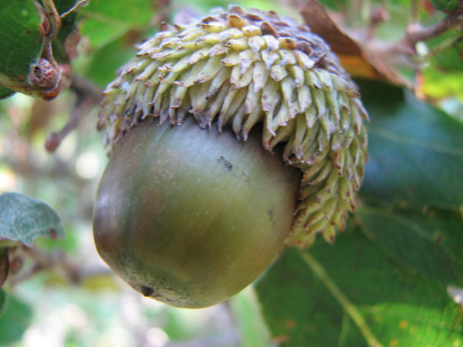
The real-world distance between the acorn @ 225,154 and the textured cap @ 253,94 is approximately 0.7 centimeters.
The width of the acorn @ 225,154 is 2.6 centimeters.
